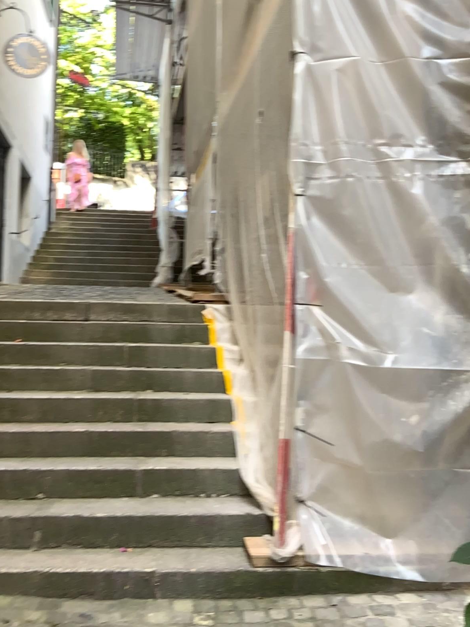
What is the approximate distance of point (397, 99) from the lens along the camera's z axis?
3.10 meters

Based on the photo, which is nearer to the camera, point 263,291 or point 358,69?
point 358,69

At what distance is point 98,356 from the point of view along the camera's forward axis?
4680 mm

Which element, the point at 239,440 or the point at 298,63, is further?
the point at 239,440

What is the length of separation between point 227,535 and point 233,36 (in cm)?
353

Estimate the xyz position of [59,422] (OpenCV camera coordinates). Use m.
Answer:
(-1.08, 0.67, 3.91)

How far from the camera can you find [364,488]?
2957 mm

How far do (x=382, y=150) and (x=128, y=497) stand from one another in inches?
84.2

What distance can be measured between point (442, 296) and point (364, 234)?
0.46 meters

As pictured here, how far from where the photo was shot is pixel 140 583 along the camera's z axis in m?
2.77

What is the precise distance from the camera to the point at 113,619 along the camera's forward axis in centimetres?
253

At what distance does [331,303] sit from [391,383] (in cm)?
46

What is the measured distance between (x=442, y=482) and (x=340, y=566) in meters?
0.59

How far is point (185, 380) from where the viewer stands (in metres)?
4.48

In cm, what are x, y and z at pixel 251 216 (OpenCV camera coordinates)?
(10, -62, 409)

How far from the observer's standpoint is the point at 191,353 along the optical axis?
4.87 m

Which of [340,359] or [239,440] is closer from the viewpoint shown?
[340,359]

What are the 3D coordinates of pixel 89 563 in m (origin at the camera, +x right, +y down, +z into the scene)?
(-0.66, 1.13, 2.86)

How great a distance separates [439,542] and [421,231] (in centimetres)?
142

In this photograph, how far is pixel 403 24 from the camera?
310 cm

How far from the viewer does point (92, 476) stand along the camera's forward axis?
11.3ft
